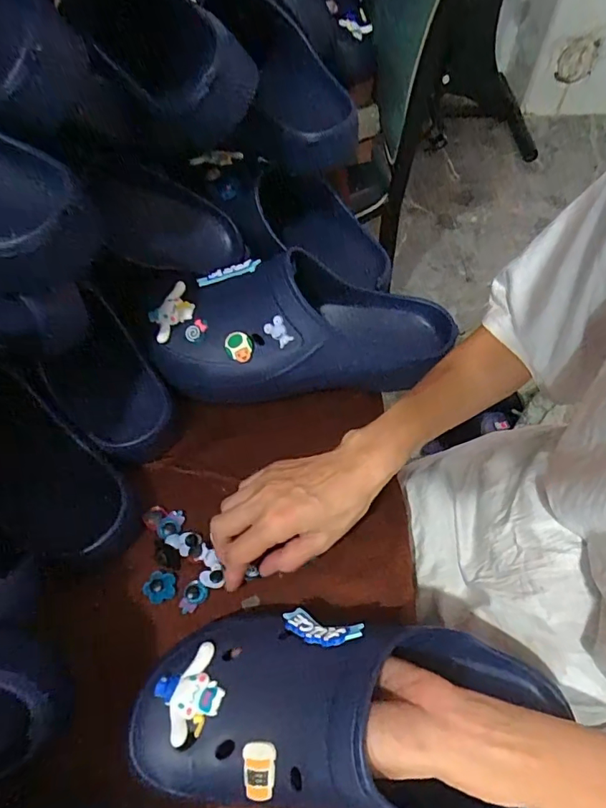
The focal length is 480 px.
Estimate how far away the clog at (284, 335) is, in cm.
45.6
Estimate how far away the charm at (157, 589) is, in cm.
38.7
